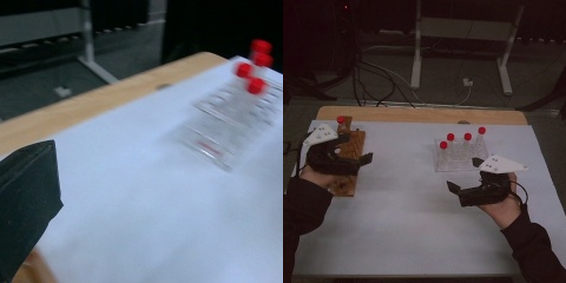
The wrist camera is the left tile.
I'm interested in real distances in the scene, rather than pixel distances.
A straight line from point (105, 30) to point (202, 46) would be 111 cm long.
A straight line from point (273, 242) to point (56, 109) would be 39 cm long.
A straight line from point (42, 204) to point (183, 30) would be 160 cm long.
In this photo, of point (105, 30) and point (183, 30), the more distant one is point (105, 30).
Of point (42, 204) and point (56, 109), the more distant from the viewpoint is point (56, 109).
